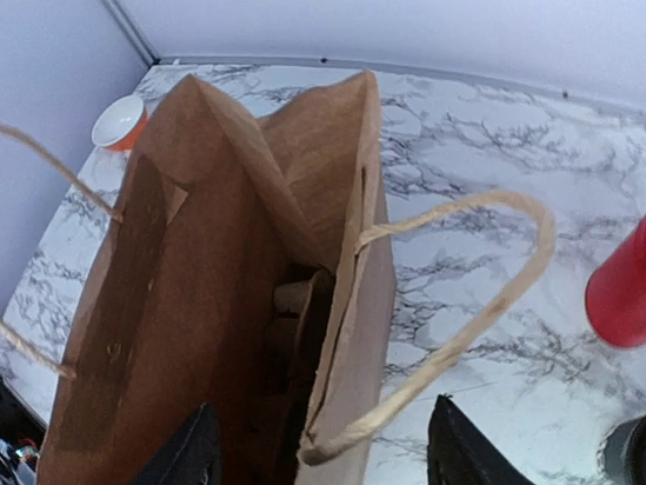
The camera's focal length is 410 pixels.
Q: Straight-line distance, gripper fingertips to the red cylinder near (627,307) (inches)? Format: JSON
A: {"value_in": 13.5}
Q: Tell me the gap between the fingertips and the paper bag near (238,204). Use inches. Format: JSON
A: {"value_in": 7.6}
